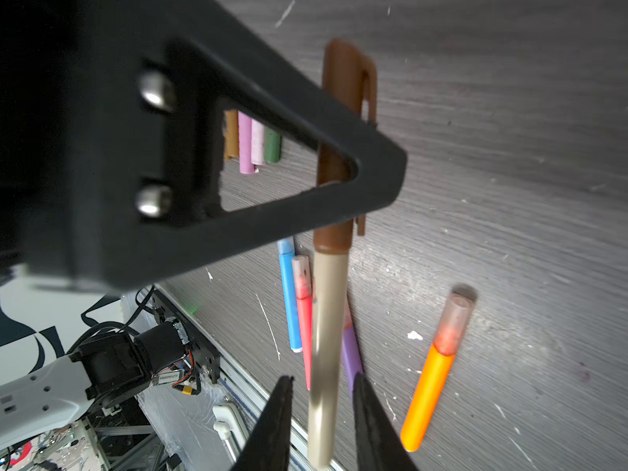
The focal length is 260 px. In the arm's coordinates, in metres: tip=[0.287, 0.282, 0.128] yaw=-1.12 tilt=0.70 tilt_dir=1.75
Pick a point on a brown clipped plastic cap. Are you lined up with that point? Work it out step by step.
Brown clipped plastic cap: at (345, 81)
Going straight down, the gripper lands at: (324, 386)
Error right in the picture ≈ 0.001 m
Error up in the picture ≈ 0.094 m
Picture right, in the arm's axes = (cos(yaw), sin(yaw)) = (cos(-1.12), sin(-1.12)) = (0.436, -0.900)
Picture up, in the arm's axes = (-sin(yaw), cos(yaw)) = (0.900, 0.436)
Move = error right × picture right + error up × picture up = 0.001 × (0.436, -0.900) + 0.094 × (0.900, 0.436) = (0.085, 0.040) m
New position = tip + move = (0.287, 0.282) + (0.085, 0.040) = (0.372, 0.322) m
Length of the move = √(0.085² + 0.040²) = 0.094 m
Lined up (within 0.02 m)? 0.094 ≥ 0.02, so no
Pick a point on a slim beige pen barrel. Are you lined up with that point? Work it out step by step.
Slim beige pen barrel: at (327, 326)
Going straight down, the gripper lands at: (324, 386)
Error right in the picture ≈ -0.001 m
Error up in the picture ≈ 0.021 m
Picture right, in the arm's axes = (cos(yaw), sin(yaw)) = (cos(-1.12), sin(-1.12)) = (0.436, -0.900)
Picture up, in the arm's axes = (-sin(yaw), cos(yaw)) = (0.900, 0.436)
Move = error right × picture right + error up × picture up = -0.001 × (0.436, -0.900) + 0.021 × (0.900, 0.436) = (0.018, 0.010) m
New position = tip + move = (0.287, 0.282) + (0.018, 0.010) = (0.305, 0.292) m
Length of the move = √(0.018² + 0.010²) = 0.021 m
Lined up (within 0.02 m)? 0.021 ≥ 0.02, so no
